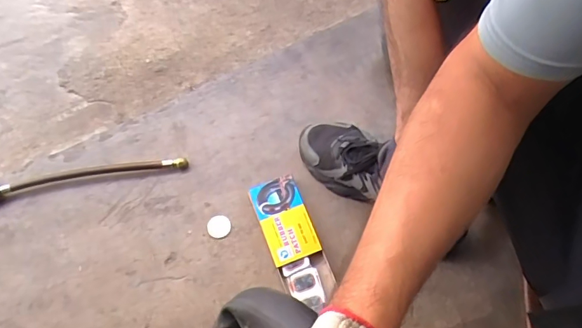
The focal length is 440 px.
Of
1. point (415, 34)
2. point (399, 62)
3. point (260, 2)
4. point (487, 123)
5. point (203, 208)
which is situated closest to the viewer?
point (487, 123)

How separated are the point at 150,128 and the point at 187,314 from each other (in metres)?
0.34

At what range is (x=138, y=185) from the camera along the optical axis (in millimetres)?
736

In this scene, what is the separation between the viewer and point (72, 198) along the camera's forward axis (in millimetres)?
739

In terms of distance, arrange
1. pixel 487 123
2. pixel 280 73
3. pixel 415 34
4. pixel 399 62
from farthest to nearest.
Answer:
pixel 280 73 > pixel 399 62 > pixel 415 34 > pixel 487 123

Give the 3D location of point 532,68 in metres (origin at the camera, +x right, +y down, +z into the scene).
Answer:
(0.169, -0.067, 0.306)

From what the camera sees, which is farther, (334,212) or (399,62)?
(334,212)

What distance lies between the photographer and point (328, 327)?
272 millimetres

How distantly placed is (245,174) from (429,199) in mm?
459

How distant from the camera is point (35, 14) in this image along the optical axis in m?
1.06

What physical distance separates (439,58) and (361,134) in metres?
0.25

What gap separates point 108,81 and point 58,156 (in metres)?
0.20

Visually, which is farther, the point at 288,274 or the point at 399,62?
the point at 288,274

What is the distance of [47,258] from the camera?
69.1 cm

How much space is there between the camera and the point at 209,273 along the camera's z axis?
67.1 centimetres

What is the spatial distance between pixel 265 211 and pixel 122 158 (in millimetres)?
269

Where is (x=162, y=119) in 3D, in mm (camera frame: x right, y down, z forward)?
(-233, -80, 796)

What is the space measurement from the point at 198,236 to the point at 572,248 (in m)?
0.50

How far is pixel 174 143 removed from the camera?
2.531 ft

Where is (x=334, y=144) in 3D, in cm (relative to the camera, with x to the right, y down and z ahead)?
(6.8, -3.0, 68.5)

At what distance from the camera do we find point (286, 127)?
0.78 m

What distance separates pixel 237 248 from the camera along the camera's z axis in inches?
27.02

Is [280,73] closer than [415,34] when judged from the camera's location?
No
